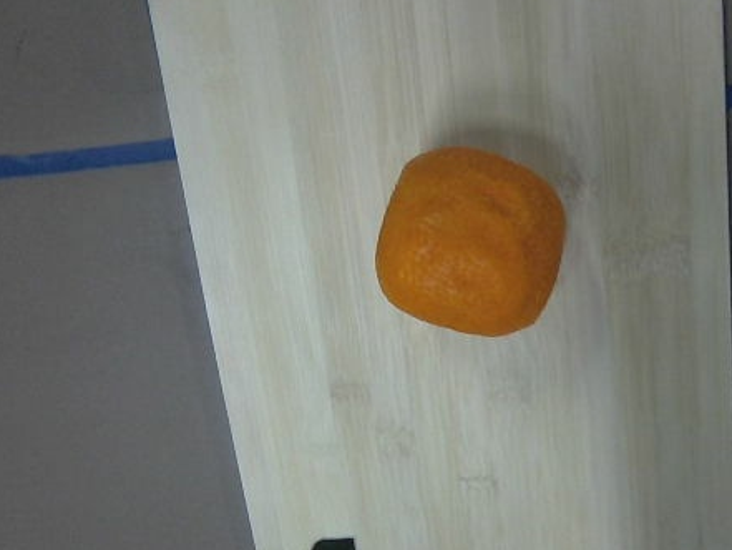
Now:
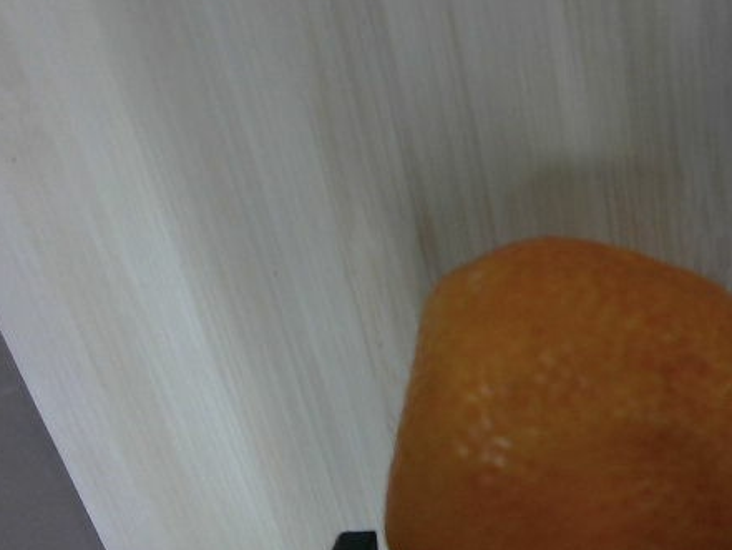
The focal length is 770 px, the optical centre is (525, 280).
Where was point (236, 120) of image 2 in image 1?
[336, 77]
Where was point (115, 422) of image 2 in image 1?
[236, 245]
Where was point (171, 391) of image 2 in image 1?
[273, 226]
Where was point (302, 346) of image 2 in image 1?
[351, 203]
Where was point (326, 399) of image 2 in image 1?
[359, 236]
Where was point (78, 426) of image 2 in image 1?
[214, 246]
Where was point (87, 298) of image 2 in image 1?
[237, 168]
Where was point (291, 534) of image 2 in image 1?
[326, 323]
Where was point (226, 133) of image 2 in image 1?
[329, 83]
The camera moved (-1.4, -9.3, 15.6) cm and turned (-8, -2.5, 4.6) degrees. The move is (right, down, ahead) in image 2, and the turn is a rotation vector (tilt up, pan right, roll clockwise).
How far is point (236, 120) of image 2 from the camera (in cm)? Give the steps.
Same point in image 1: (336, 77)
Lens distortion: small
Corrected for the turn = (336, 77) rotated by (8, 2.5, -4.6) degrees = (343, -25)
Shift in y = -25 - 120 = -145 px
Pixels from centre = -25 - 280 = -305 px
Depth = (focal length * move down - pixels from centre * move ahead) / shift = (770 * (-9.3) - (-305) * 15.6) / (-145) = (-7161 - (-4758)) / (-145) = -2403 / (-145) = 16.6 cm
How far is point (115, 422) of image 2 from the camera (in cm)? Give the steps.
Same point in image 1: (236, 245)
Lens distortion: small
Corrected for the turn = (236, 245) rotated by (8, 2.5, -4.6) degrees = (264, 159)
Shift in y = 159 - 422 = -263 px
Pixels from centre = 159 - 280 = -121 px
Depth = (focal length * move down - pixels from centre * move ahead) / shift = (770 * (-9.3) - (-121) * 15.6) / (-263) = (-7161 - (-1887.6)) / (-263) = -5273.4 / (-263) = 20.1 cm
